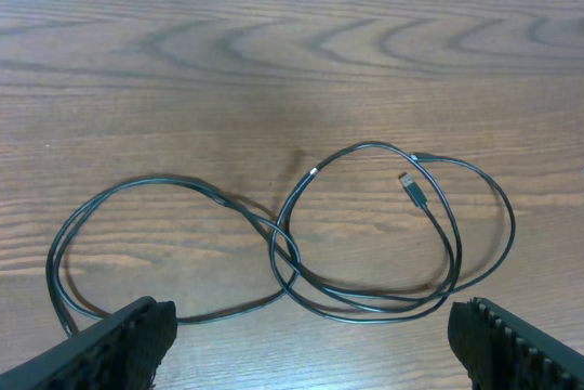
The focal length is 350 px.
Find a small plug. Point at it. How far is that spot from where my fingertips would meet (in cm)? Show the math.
Where the fingertips would meet: pixel (310, 319), depth ≈ 9.5 cm
Small plug: pixel (413, 190), depth ≈ 41.5 cm
Ahead = object depth - fingertip depth = 41.5 - 9.5 = 32.0 cm
Right of the fingertips ≈ 11.8 cm
Down from the fingertips ≈ -4.0 cm
Distance = sqrt(ahead^2 + right^2 + down^2) = sqrt(32.0^2 + 11.8^2 + (-4.0)^2) = 34.3 cm
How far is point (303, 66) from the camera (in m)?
0.436
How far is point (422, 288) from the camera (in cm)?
39.2
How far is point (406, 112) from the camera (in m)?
0.445
